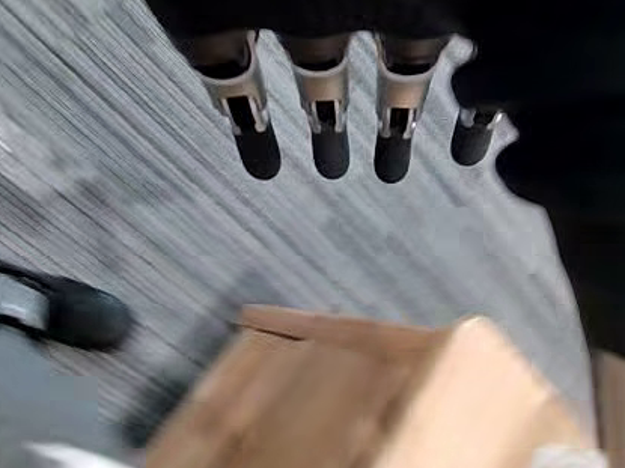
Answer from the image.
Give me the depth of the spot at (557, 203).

6.2 centimetres

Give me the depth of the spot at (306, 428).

34.1 centimetres

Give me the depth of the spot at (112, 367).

58.3 centimetres

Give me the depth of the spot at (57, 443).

16.0 centimetres

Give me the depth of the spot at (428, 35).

8.7 centimetres

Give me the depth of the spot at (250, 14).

8.7 centimetres

